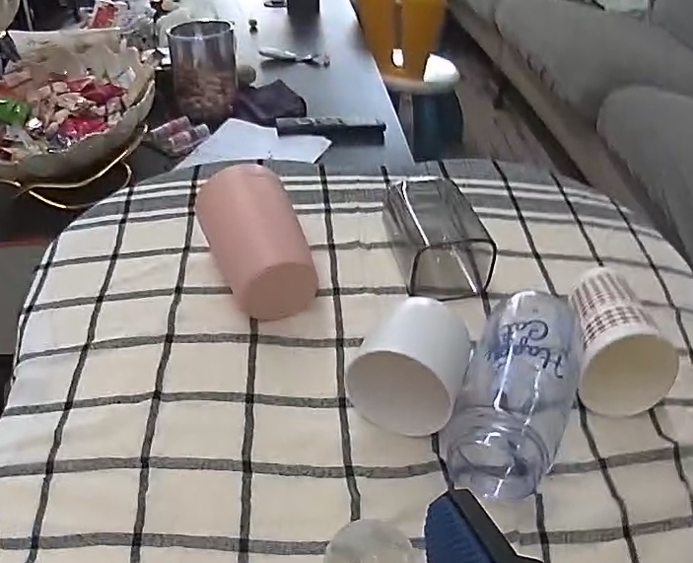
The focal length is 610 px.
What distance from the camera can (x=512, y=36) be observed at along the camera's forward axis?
159.8 cm

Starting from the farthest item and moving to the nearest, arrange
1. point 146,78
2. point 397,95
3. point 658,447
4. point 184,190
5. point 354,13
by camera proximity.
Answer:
point 397,95, point 354,13, point 146,78, point 184,190, point 658,447

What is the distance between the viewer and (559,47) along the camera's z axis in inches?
52.98

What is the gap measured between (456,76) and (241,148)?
0.90 metres

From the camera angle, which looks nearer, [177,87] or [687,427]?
[687,427]

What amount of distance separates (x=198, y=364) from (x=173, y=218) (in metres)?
0.18

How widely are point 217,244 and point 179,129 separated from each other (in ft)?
1.53

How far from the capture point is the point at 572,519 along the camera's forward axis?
0.33 metres

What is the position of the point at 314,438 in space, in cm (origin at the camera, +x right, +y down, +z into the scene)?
(-1.8, 9.5, 36.2)

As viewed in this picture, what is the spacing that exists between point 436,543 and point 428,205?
37.0 centimetres

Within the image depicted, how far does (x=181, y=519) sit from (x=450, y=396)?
6.51 inches

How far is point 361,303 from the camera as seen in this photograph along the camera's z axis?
0.46m

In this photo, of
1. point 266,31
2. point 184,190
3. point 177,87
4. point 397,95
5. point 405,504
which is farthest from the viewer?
point 397,95

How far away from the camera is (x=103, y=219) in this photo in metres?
0.52

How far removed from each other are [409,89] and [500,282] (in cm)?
106.0

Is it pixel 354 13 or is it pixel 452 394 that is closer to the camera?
pixel 452 394

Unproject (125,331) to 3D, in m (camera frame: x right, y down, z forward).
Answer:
(-0.159, 0.036, 0.414)

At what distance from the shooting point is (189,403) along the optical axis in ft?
1.22

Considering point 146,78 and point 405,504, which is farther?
point 146,78

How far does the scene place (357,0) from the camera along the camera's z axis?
53.26 inches

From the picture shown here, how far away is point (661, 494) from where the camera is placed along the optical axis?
13.38 inches

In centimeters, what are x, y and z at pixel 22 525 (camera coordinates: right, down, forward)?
(-18.2, 14.1, 29.0)

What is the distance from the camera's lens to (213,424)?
0.36 meters
